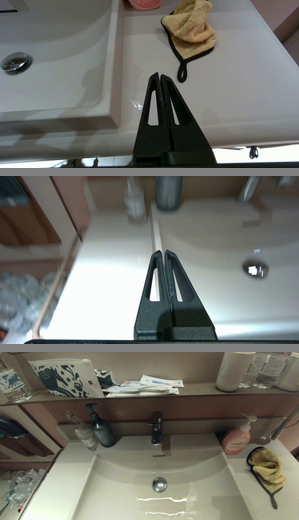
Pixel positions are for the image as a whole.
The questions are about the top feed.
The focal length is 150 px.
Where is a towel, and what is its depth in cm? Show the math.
Location: (190, 30)
Endpoints: (170, 44), (215, 31)
Span in the image = √((215 - 170)² + (44 - 31)²) = 47 px
Physical span ≈ 10.4 cm
Depth = focal length × physical span / span in the image = 150 × 10.4 / 47 = 33.2 cm
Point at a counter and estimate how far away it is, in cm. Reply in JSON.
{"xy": [233, 93], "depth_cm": 28.7}
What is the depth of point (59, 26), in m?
0.41
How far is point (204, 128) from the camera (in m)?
0.26
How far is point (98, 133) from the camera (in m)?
0.26
